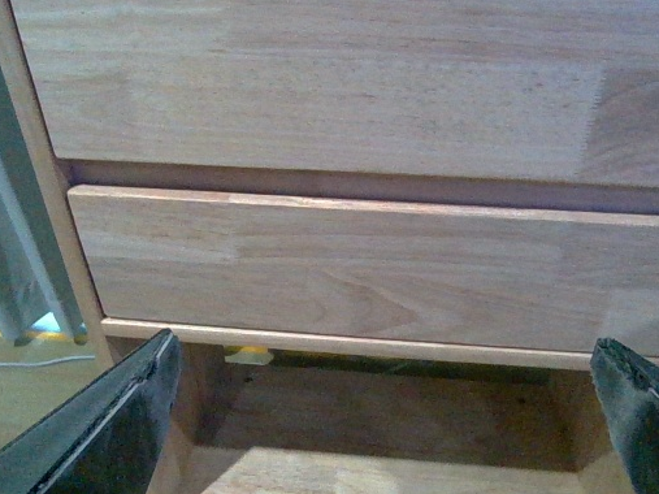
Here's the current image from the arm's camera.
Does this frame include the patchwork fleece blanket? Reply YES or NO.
NO.
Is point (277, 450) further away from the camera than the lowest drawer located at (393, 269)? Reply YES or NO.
YES.
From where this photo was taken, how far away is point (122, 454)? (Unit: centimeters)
8.1
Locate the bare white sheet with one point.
Bare white sheet not found.
